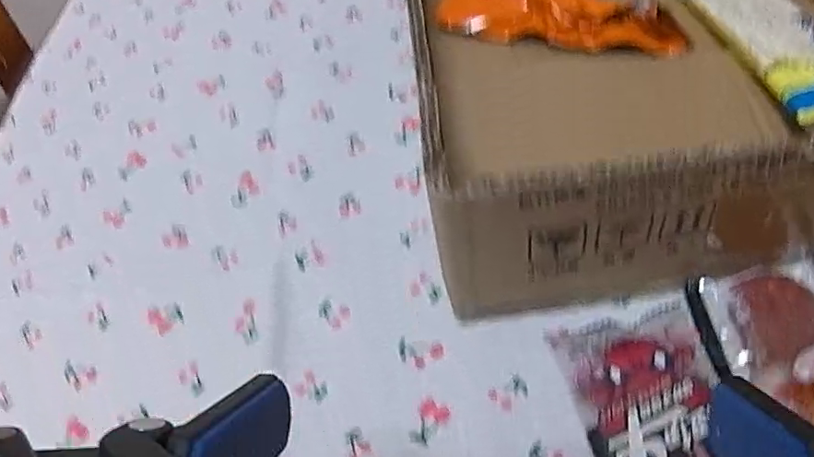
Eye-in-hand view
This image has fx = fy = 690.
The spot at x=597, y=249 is 0.04 m above the tabletop.
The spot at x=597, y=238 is 0.05 m above the tabletop.
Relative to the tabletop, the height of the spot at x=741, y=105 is 0.02 m.
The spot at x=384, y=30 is 0.00 m above the tabletop.
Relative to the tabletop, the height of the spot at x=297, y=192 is 0.00 m.
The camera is 0.24 m above the tabletop.
